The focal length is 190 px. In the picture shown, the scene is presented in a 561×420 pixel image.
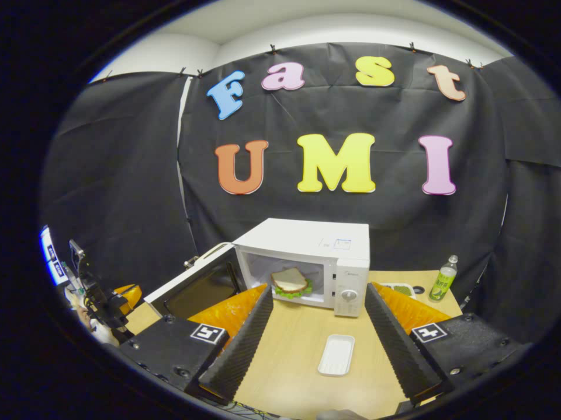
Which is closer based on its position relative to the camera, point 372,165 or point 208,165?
point 372,165

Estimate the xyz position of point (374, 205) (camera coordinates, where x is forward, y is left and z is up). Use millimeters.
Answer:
(752, -413, 27)

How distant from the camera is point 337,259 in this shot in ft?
1.44

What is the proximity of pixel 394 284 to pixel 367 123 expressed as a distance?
0.78m

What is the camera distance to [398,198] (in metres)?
0.69

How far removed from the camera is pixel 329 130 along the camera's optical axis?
30.66 inches

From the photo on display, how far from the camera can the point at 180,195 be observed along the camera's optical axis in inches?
42.27

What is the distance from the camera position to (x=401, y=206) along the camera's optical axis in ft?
2.26

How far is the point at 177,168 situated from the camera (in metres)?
1.05

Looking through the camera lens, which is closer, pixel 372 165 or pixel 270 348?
pixel 270 348

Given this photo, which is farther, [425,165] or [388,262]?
[388,262]

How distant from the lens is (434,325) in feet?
0.16

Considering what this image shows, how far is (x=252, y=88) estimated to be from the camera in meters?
0.84

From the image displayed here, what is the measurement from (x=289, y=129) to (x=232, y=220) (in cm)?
63.9

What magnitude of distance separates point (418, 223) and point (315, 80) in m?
0.94

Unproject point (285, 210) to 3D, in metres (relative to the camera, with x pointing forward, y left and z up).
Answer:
(0.946, -0.024, -0.005)

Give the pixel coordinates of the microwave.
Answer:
(311,262)

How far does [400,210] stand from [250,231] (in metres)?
0.63
